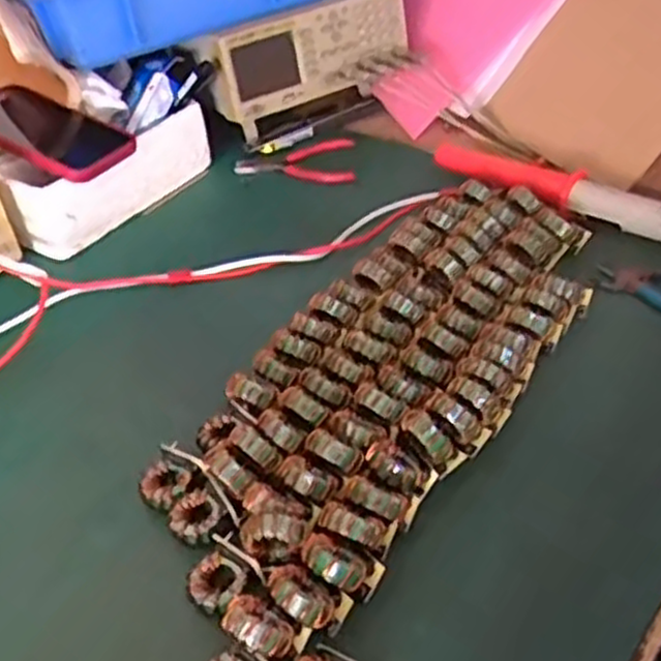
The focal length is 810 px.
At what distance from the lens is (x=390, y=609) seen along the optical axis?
42.1 centimetres

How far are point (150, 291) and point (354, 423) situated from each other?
0.843ft

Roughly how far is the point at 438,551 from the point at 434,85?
50.4 centimetres

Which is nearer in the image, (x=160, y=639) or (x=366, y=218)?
(x=160, y=639)

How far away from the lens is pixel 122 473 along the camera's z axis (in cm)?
51.8

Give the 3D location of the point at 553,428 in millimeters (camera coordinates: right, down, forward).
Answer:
(147, 65, 527)

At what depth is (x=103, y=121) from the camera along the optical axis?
0.783 m

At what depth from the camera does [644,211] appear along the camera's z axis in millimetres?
639

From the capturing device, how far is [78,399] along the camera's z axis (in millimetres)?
583

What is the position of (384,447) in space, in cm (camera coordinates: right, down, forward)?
(3.2, 7.0, 48.1)

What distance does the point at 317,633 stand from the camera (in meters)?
0.414

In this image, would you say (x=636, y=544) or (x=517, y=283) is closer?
(x=636, y=544)

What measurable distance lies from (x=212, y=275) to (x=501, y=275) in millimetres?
241

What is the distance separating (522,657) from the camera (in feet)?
1.344

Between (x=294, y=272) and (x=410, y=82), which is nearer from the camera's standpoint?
(x=294, y=272)

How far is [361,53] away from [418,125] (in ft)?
0.305

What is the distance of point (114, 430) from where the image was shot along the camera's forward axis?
0.550 m

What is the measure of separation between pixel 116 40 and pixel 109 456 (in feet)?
1.297

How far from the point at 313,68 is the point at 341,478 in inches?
19.22

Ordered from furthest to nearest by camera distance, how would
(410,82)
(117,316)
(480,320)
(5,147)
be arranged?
(410,82), (5,147), (117,316), (480,320)

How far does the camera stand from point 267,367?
21.41 inches

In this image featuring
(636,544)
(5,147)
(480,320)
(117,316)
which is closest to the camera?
(636,544)

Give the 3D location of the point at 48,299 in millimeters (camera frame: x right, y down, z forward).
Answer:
(-226, -25, 648)
